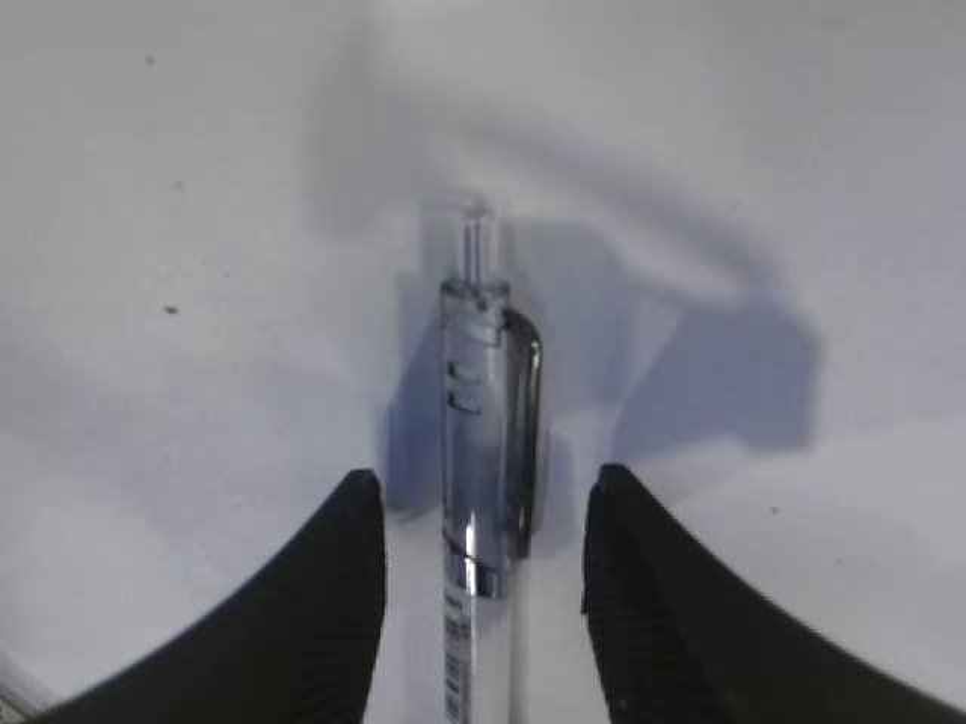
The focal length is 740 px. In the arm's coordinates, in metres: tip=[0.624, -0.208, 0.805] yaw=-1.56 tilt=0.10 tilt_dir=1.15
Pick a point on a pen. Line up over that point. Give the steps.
Pen: at (491, 343)
Where the gripper would land: (478, 488)
Error right in the image ≈ 0.002 m
Error up in the image ≈ 0.025 m
Image right, in the arm's axes = (cos(yaw), sin(yaw)) = (cos(-1.56), sin(-1.56)) = (0.011, -1.000)
Image up, in the arm's axes = (-sin(yaw), cos(yaw)) = (1.000, 0.011)
Move = error right · image right + error up · image up = 0.002 · (0.011, -1.000) + 0.025 · (1.000, 0.011) = (0.025, -0.002) m
Target = tip + move = (0.624, -0.208) + (0.025, -0.002) = (0.649, -0.210) m
Distance to move = √(0.025² + (-0.002)²) = 0.025 m
Lined up to begin with (within 0.02 m)? 0.025 ≥ 0.02, so no
